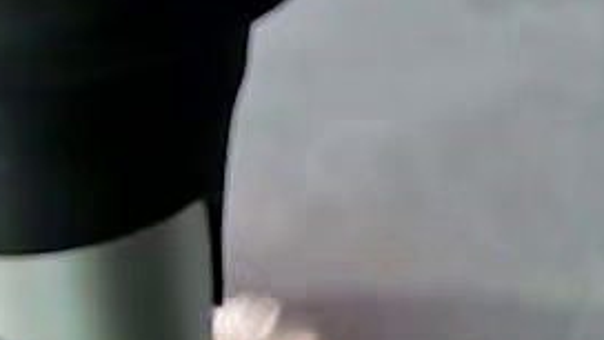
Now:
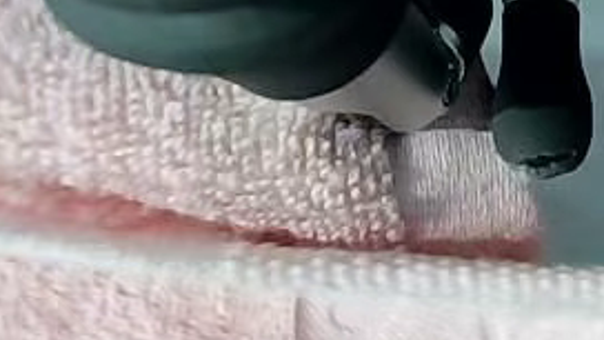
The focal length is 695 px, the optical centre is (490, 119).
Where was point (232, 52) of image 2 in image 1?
on the gripper
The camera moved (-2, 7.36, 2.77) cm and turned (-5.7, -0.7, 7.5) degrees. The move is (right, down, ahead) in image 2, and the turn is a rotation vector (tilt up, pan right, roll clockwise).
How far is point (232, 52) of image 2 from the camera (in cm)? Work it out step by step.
Match in image 1: it moves with the camera, so can't triangulate
Depth by eye ≈ 6.7 cm
